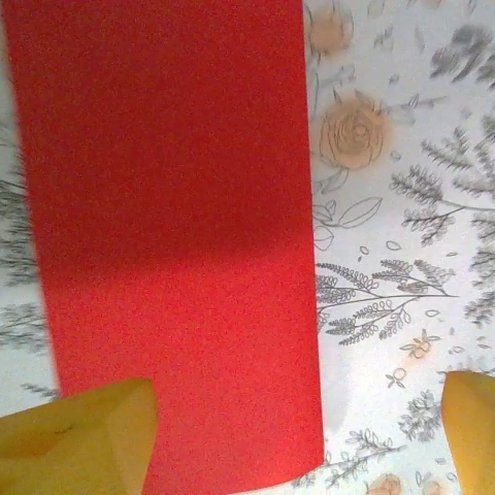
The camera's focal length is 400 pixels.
the red paper sheet at column 162, row 107 from gripper fingertips = 0.11 m
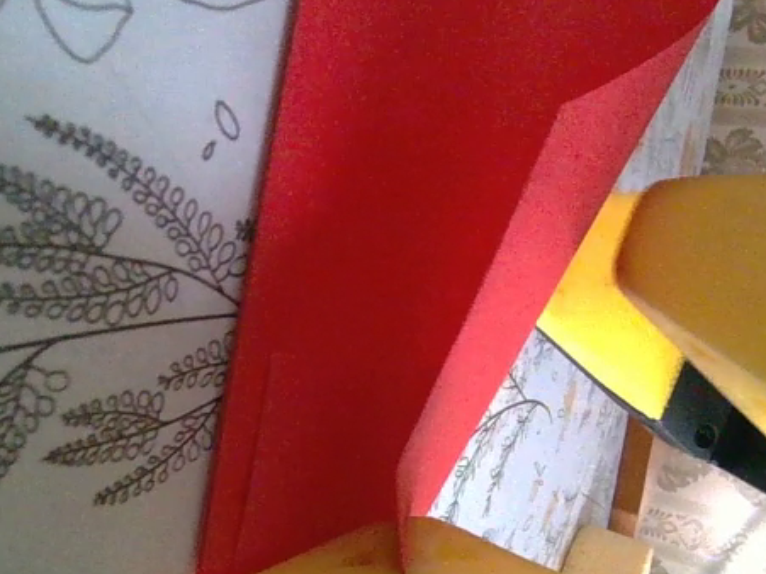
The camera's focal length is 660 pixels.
the red paper sheet at column 486, row 51 from gripper fingertips = 0.07 m
